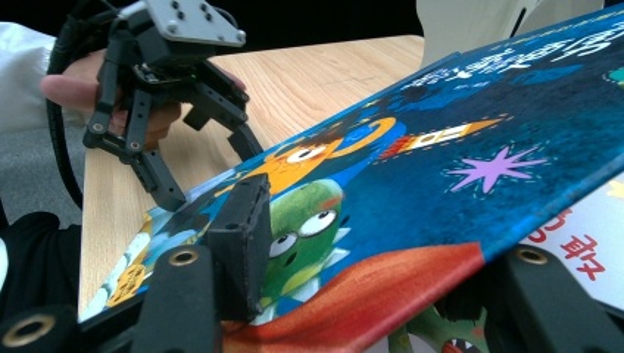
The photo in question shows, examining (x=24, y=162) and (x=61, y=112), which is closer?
(x=61, y=112)

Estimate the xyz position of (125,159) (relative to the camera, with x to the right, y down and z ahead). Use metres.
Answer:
(-0.118, -0.011, 0.203)

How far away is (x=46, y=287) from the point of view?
26.1 cm

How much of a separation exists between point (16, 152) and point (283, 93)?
1412mm

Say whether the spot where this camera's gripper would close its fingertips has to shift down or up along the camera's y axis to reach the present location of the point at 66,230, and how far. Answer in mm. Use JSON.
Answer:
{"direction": "down", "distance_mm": 50}

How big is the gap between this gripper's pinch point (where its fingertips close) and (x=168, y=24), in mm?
163

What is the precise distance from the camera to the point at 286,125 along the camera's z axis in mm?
364

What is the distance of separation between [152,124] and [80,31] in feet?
0.257

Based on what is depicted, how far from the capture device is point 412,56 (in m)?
0.567

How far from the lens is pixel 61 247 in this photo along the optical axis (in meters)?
0.297

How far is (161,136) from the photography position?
0.901 feet

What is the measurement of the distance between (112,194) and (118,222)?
0.035 m

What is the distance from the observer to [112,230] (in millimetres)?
238

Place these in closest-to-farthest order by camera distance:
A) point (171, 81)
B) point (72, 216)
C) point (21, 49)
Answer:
point (171, 81) → point (21, 49) → point (72, 216)

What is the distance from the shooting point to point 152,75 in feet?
0.725

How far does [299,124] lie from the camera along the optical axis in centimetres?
36.9

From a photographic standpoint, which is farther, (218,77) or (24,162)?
(24,162)

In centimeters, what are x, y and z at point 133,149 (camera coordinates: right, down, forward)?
(-11.1, -1.7, 19.9)

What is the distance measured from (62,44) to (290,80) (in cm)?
27.7

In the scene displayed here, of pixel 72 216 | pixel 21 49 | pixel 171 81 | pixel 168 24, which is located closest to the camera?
pixel 168 24

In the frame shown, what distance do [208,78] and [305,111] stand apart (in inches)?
5.96

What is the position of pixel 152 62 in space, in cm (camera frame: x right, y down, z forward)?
(-10.5, -7.5, 21.0)

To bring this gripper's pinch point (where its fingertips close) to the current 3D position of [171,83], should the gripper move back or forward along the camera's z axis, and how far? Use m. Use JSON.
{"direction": "forward", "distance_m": 0.120}

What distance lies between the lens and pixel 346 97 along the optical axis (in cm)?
42.8

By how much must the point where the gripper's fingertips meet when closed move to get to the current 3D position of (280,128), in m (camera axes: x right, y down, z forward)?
(-0.044, -0.060, 0.248)

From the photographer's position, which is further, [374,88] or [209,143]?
[374,88]

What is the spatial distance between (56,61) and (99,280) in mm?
162
